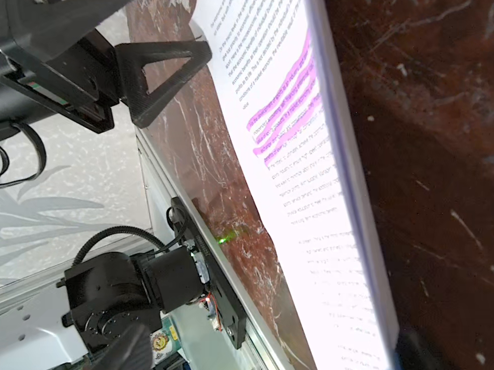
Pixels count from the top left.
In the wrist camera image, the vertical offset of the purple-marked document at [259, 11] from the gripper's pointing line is 6.6 centimeters up.
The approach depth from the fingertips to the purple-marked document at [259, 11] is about 14.3 centimeters.
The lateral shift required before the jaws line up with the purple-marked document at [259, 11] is 0.8 centimeters left.
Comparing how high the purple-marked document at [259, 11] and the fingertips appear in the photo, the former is higher.
